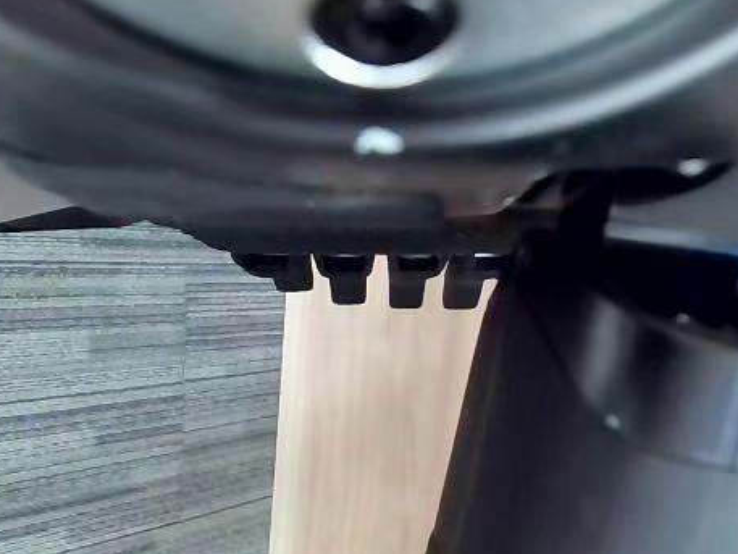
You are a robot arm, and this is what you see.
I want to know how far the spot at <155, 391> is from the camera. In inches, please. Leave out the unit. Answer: 21.7
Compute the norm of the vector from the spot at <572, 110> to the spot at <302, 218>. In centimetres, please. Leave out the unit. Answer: 3.6
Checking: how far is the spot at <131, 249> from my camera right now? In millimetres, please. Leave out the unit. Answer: 520
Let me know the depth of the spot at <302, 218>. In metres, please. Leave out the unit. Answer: 0.068
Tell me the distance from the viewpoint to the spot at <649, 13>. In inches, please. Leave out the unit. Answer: 1.8
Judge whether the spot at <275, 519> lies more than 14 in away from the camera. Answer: Yes
